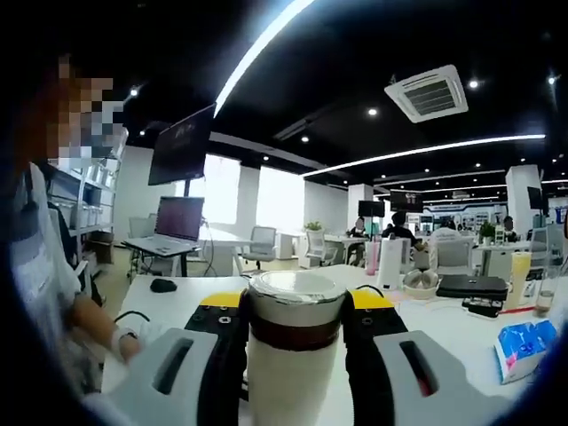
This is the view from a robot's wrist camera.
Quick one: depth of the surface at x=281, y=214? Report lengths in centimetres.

538.7cm

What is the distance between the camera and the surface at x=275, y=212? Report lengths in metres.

5.299m

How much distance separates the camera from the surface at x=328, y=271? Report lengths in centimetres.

102.5cm

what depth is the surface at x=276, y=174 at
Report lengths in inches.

215.4in

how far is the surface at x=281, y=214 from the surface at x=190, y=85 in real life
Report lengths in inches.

160.5in

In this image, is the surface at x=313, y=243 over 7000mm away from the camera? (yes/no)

no

